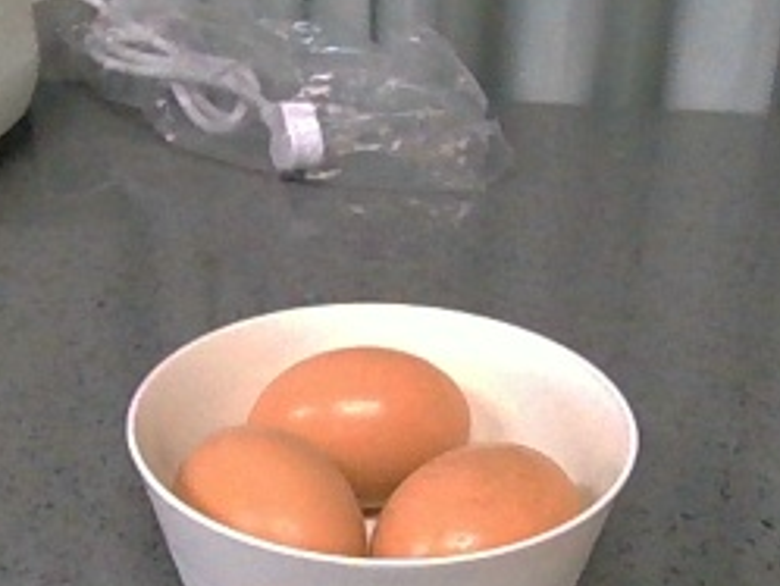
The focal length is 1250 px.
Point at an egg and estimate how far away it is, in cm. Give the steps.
Location: (487, 496)
Opposite edges: (377, 522), (565, 475)
Apparent size = sqrt((565 - 377)^2 + (522 - 475)^2) = 194 px
Physical size ≈ 4.4 cm
Depth = focal length * physical size / apparent size = 1250 * 4.4 / 194 = 28.4 cm
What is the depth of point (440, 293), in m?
0.47
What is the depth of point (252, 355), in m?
0.33
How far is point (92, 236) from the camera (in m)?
0.50
